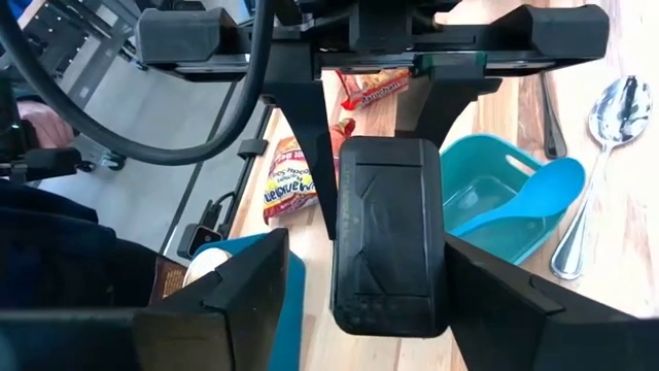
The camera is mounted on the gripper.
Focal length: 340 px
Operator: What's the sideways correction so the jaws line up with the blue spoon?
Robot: right: 0.145 m
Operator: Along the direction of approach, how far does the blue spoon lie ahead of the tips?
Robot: 0.122 m
